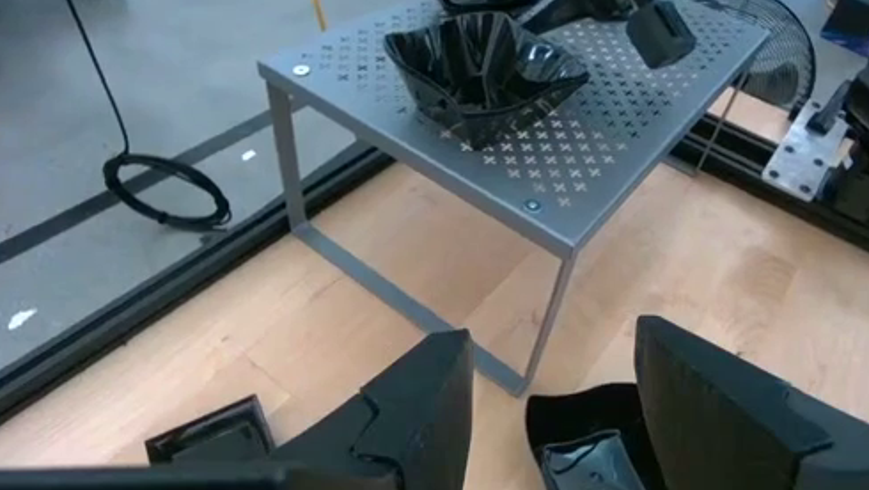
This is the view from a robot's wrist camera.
Q1. After going 10 cm forward, am I still short of the smaller black bowl-shaped dish at <488, 77>?
A1. Yes

Q2. what sideways move puts the gripper in line with the smaller black bowl-shaped dish at <488, 77> (cm)?
A2. Left by 1.6 cm

Q3. To point directly at the smaller black bowl-shaped dish at <488, 77>, which way does the arm need to shift in the wrist camera view, upward or downward?
A3. Up

